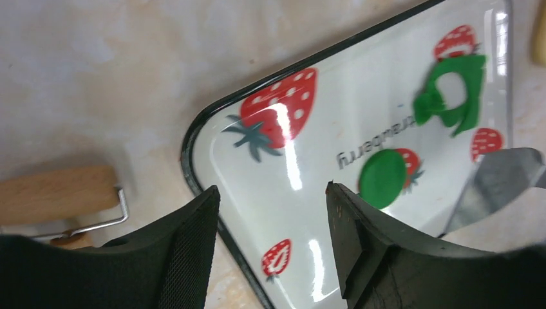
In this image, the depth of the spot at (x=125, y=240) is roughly 8cm.
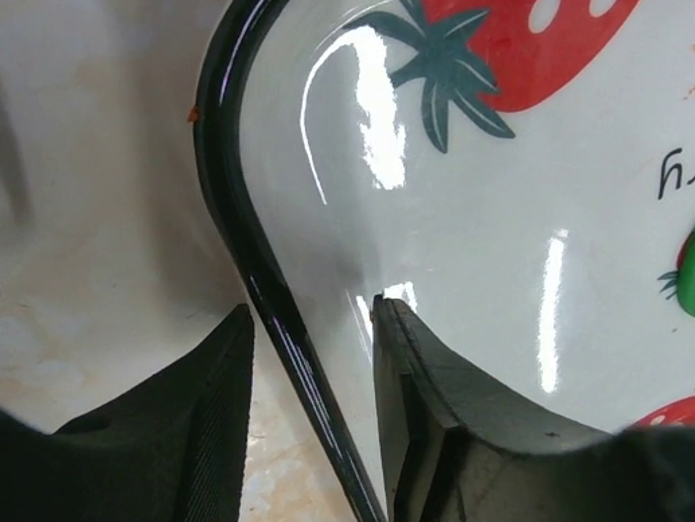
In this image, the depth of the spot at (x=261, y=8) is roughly 11cm.
